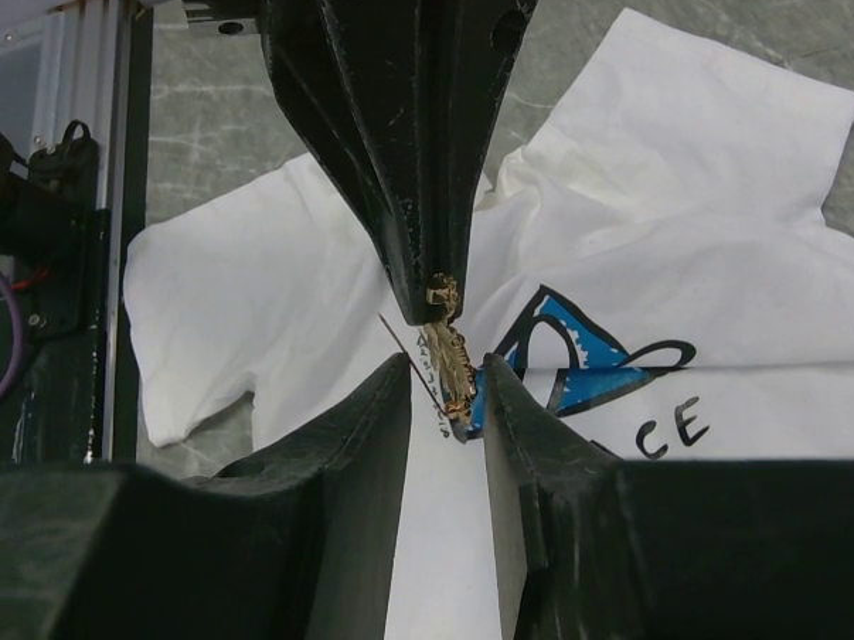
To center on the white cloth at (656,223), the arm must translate right.
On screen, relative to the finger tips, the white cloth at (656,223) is higher.
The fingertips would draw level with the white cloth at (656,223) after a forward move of 7.3 in.
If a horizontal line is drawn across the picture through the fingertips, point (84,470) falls below it.
